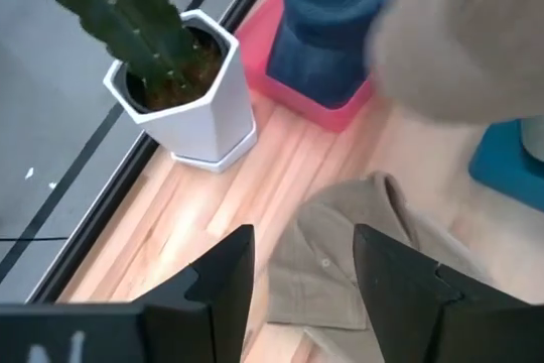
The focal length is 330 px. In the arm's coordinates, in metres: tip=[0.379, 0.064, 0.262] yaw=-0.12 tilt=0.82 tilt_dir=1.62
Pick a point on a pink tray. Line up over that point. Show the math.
Pink tray: pixel (256, 33)
Where the gripper would land: (330, 309)
Error right in the image ≈ -0.075 m
Error up in the image ≈ 0.357 m
Image right, in the arm's axes = (cos(yaw), sin(yaw)) = (cos(-0.12), sin(-0.12)) = (0.993, -0.120)
Image up, in the arm's axes = (-sin(yaw), cos(yaw)) = (0.120, 0.993)
Move = error right * image right + error up * image up = -0.075 * (0.993, -0.120) + 0.357 * (0.120, 0.993) = (-0.032, 0.364) m
Target = tip + move = (0.379, 0.064) + (-0.032, 0.364) = (0.347, 0.428) m
Distance to move = sqrt((-0.032)^2 + 0.364^2) = 0.365 m
Lined up before moving (within 0.02 m)? 0.365 >= 0.02, so no
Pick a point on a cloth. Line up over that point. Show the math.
Cloth: pixel (316, 300)
Where the gripper would land: (330, 309)
Error right in the image ≈ -0.013 m
Error up in the image ≈ 0.007 m
Image right, in the arm's axes = (cos(yaw), sin(yaw)) = (cos(-0.12), sin(-0.12)) = (0.993, -0.120)
Image up, in the arm's axes = (-sin(yaw), cos(yaw)) = (0.120, 0.993)
Move = error right * image right + error up * image up = -0.013 * (0.993, -0.120) + 0.007 * (0.120, 0.993) = (-0.012, 0.009) m
Target = tip + move = (0.379, 0.064) + (-0.012, 0.009) = (0.367, 0.073) m
Distance to move = sqrt((-0.012)^2 + 0.009^2) = 0.015 m
Lined up before moving (within 0.02 m)? 0.015 < 0.02, so yes
